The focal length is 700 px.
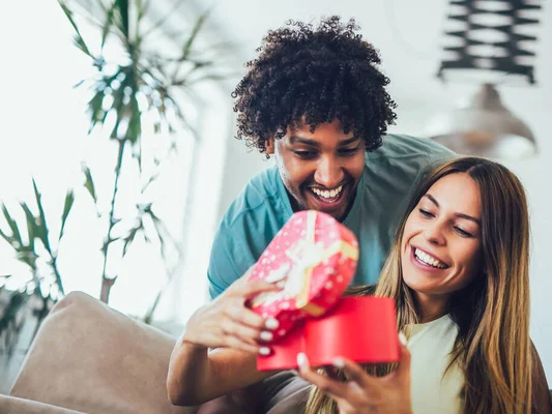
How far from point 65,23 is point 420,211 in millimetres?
1879

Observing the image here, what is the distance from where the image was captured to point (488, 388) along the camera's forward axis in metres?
1.29

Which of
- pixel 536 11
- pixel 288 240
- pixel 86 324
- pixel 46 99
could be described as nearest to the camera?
pixel 288 240

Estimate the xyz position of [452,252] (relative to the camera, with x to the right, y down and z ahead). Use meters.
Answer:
(0.33, 0.08, 1.30)

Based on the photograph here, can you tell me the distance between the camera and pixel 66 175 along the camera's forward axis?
265 cm

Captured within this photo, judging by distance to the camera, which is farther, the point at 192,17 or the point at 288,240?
the point at 192,17

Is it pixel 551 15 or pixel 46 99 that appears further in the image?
pixel 551 15

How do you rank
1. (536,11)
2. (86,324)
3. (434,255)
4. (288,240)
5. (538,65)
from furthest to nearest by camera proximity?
1. (538,65)
2. (536,11)
3. (86,324)
4. (434,255)
5. (288,240)

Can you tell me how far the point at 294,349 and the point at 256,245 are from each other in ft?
2.85

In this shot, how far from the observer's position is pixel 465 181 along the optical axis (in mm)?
1370

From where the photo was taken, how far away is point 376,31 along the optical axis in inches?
144

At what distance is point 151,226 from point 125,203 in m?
0.46

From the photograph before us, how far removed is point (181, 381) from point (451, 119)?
935mm

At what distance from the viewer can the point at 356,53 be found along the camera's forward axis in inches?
61.8

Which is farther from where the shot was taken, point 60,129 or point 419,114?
point 419,114

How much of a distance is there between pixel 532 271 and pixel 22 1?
3133mm

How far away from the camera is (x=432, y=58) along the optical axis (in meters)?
3.85

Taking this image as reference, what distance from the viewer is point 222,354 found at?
4.22 feet

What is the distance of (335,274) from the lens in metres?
0.79

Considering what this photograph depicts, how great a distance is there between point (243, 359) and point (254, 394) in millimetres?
237

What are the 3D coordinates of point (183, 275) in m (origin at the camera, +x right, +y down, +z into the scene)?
(-0.51, 0.38, 3.84)

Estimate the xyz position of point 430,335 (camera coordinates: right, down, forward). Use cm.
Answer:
(31, 26, 140)

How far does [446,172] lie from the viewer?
1.43 meters
